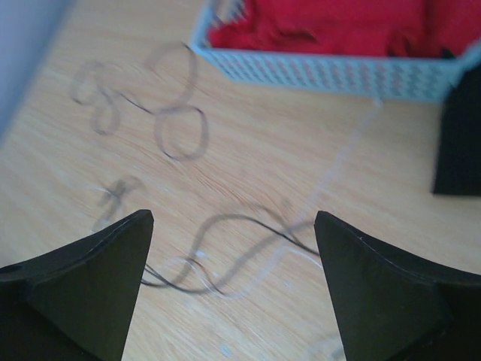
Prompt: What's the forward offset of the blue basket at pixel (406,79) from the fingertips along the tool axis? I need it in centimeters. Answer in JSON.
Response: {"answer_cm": 16.9}

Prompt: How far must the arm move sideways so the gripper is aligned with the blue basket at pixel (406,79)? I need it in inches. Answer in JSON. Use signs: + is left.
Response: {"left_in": -6.3}

